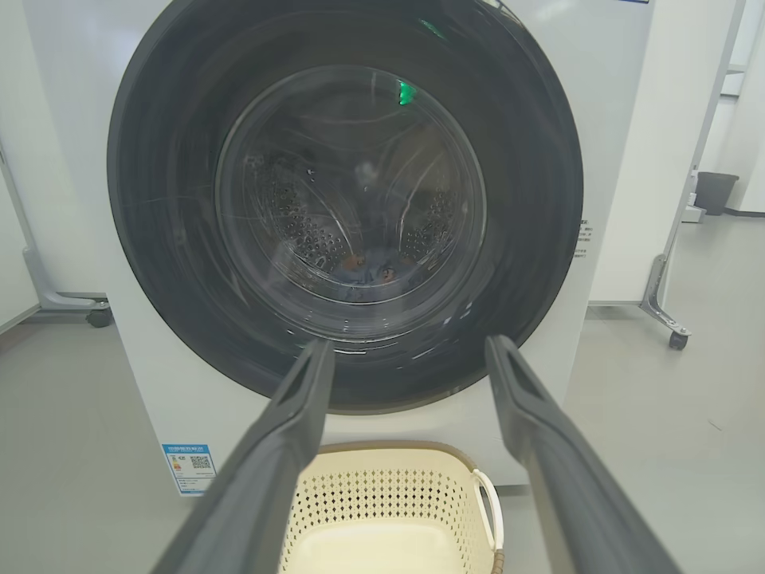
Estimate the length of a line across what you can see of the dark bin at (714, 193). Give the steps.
True size ≈ 25.7 cm
Edge pixels: (712, 214), (718, 173)
Size in the image = sqrt((718 - 712)^2 + (214 - 173)^2) = 41 px
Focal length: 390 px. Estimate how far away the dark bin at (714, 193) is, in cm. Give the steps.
Depth = focal length * true size / size in the image = 390 * 25.7 / 41 = 244.5 cm
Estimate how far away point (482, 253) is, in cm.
41.9
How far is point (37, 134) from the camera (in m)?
0.852
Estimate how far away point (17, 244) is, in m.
0.929
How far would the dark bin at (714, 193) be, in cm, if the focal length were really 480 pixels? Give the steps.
Depth = focal length * true size / size in the image = 480 * 25.7 / 41 = 300.9 cm
